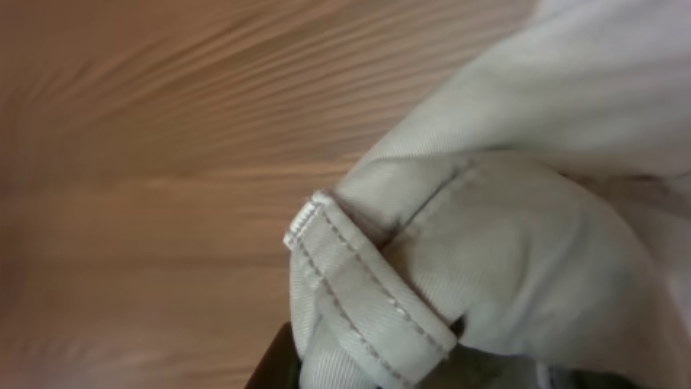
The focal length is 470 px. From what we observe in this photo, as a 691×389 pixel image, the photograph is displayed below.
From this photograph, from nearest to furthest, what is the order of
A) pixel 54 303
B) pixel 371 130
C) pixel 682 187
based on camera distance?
1. pixel 682 187
2. pixel 371 130
3. pixel 54 303

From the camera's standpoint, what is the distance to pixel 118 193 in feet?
1.447

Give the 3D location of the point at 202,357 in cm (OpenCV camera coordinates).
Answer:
(-12.9, 14.7, 42.3)

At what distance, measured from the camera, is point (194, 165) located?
40.4cm

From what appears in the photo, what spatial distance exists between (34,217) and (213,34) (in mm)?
297

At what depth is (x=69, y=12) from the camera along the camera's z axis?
44.3 centimetres

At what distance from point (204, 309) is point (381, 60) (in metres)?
0.262

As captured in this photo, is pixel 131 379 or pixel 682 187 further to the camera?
pixel 131 379

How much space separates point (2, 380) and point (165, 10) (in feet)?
1.568

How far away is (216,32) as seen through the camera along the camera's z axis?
1.255 feet

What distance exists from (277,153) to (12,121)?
1.095 ft

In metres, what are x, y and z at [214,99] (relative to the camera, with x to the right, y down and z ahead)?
(-0.110, -0.080, 0.390)

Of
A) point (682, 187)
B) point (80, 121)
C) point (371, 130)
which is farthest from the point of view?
point (80, 121)

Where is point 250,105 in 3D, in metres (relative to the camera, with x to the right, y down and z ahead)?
(-0.077, -0.072, 0.377)

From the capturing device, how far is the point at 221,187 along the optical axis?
0.396m

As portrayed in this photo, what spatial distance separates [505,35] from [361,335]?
27.9 centimetres

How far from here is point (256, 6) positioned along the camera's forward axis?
36.6cm

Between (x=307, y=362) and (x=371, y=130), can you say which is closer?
(x=307, y=362)

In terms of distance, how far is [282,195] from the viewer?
14.76 inches

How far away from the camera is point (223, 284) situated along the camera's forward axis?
0.406 metres

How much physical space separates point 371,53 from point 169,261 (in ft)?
0.848

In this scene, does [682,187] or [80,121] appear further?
[80,121]

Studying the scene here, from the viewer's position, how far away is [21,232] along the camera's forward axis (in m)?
0.502
